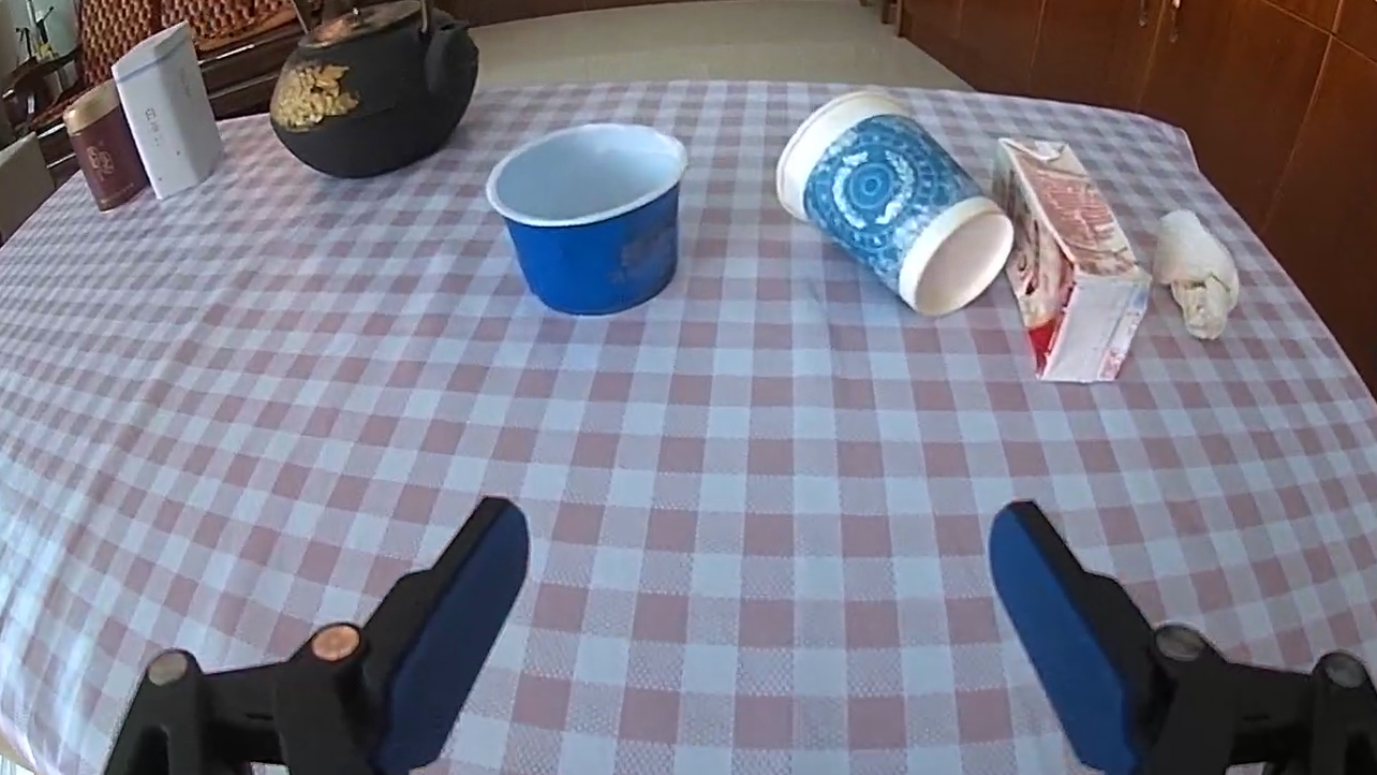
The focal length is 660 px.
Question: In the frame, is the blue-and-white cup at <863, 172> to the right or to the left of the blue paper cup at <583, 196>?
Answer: right

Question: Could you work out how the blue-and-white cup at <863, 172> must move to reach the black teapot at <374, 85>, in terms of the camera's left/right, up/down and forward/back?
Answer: 0.260 metres left, 0.078 metres up, 0.062 metres forward

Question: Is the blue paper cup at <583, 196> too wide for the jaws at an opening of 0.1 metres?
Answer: no

